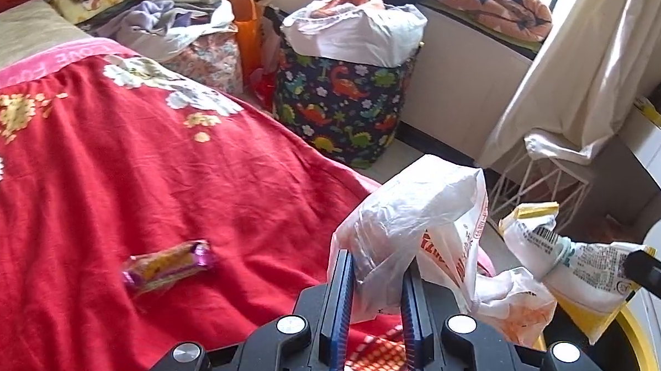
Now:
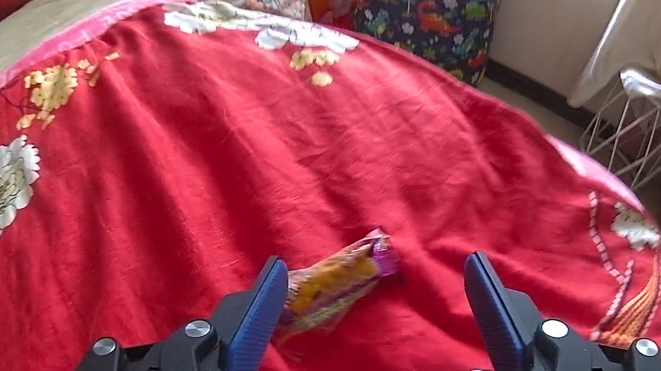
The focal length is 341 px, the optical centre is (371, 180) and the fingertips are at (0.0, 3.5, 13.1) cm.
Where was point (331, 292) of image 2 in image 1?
[166, 270]
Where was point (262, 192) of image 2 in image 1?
[142, 209]
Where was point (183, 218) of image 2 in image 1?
[93, 218]
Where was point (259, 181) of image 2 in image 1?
[142, 202]
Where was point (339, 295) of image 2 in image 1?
[170, 272]
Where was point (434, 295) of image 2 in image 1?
[238, 288]
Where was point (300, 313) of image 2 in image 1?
[147, 279]
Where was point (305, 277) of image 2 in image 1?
[152, 258]
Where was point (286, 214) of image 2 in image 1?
[153, 224]
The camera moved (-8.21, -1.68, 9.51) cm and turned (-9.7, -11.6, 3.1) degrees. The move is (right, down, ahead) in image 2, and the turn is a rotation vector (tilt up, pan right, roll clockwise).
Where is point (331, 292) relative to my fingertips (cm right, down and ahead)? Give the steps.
In image 1: (166, 270)
Lens distortion: too large to triangulate
Estimated depth ~ 14.6 cm
Right of the camera ~ -1.8 cm
Down from the camera ~ 5.0 cm
Offset = (right, down, depth) - fingertips = (-1.8, 5.0, 14.6) - (0.0, 3.5, 13.1) = (-1.8, 1.5, 1.5) cm
Between the fingers? no
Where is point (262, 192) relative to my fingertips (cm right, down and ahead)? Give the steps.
In image 1: (142, 209)
Lens distortion: too large to triangulate
Estimated depth ~ 18.8 cm
Right of the camera ~ -6.3 cm
Down from the camera ~ 0.7 cm
Offset = (right, down, depth) - fingertips = (-6.3, 0.7, 18.8) - (0.0, 3.5, 13.1) = (-6.3, -2.8, 5.7) cm
Between the fingers? no
